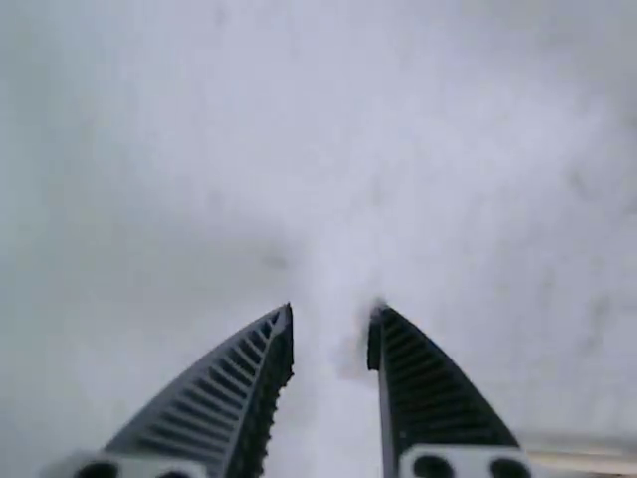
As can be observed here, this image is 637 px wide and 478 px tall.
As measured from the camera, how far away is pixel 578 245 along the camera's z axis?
0.526 ft

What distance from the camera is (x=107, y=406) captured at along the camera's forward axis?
171 millimetres

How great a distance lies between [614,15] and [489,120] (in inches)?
2.29

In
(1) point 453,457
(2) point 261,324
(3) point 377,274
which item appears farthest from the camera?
(3) point 377,274

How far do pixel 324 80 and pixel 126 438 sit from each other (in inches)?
5.19

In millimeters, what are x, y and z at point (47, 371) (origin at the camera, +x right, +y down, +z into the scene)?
(-104, 50, 172)

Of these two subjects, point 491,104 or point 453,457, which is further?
point 491,104

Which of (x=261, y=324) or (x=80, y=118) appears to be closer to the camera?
(x=261, y=324)

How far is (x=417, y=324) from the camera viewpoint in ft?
0.54

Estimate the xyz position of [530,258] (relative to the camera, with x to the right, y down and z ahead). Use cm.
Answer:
(7.6, 0.6, 16.1)

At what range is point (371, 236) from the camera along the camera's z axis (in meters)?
0.17

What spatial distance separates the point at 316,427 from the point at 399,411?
86 millimetres

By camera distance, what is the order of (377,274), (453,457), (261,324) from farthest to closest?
(377,274) → (261,324) → (453,457)

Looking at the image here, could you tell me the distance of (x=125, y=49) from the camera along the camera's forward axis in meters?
0.17

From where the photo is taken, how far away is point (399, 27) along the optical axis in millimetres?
164

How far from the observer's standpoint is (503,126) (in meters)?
0.16

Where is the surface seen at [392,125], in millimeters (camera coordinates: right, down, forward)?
(27, -42, 164)

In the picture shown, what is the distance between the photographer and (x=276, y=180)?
0.547ft

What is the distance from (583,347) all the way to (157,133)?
0.567ft

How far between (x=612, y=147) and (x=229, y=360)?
14.9cm

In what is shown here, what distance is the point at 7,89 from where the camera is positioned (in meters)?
0.17

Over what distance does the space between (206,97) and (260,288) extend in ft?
0.24
